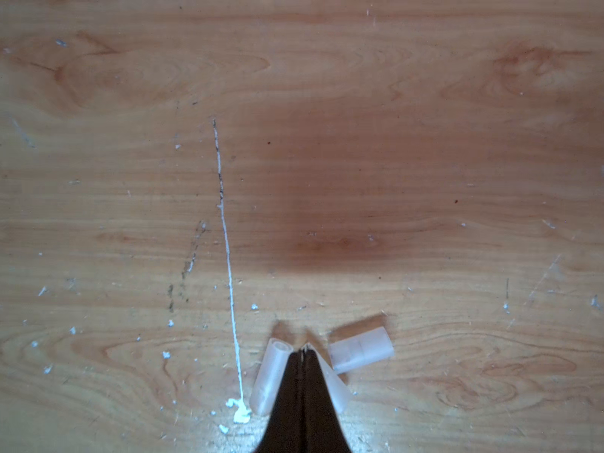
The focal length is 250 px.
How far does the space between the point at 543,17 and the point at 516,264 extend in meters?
0.15

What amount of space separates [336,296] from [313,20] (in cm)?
17.3

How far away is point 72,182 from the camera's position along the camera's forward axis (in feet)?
0.57

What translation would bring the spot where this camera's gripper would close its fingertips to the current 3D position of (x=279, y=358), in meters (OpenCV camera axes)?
(-0.012, 0.024, 0.054)

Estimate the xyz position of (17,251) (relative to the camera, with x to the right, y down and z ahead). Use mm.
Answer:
(-192, 16, 172)

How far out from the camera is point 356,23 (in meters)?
0.17

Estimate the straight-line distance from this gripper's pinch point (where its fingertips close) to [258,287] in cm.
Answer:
7.3

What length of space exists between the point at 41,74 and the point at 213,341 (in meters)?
0.21

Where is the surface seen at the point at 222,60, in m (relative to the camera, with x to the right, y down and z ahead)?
(-0.054, -0.106, 0.171)

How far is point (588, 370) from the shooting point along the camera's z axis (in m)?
0.15

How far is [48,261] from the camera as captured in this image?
0.561 feet

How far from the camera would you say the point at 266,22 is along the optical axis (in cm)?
17.1

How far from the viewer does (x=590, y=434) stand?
149 millimetres

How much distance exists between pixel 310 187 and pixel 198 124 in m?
0.09

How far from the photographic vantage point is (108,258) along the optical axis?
169 millimetres

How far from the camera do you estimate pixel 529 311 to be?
15.4cm

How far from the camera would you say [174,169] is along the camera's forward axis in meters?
0.17

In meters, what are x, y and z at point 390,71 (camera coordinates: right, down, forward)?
(0.058, -0.096, 0.165)

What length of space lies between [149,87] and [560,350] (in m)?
0.30

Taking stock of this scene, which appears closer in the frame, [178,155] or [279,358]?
[279,358]

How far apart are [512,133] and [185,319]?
0.774 feet

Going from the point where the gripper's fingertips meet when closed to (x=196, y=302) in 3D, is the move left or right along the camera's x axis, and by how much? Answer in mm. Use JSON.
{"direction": "left", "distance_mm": 67}

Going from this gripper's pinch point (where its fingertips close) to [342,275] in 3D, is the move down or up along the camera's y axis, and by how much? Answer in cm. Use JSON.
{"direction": "up", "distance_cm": 1.9}
